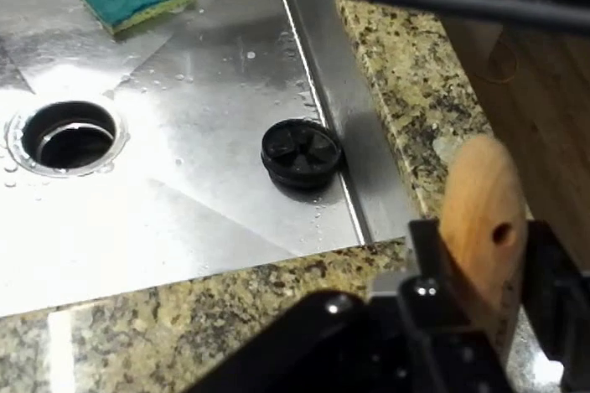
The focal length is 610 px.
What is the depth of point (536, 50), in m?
1.87
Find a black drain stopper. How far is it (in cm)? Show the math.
Location: (299, 144)
Opposite edges: (261, 154), (342, 154)
Size in pixels = 342 - 261 = 81 px
Physical size ~ 8.4 cm
Distance = focal length * physical size / size in pixels = 610 * 8.4 / 81 = 63.3 cm
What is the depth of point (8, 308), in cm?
54.0
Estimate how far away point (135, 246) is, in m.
0.59
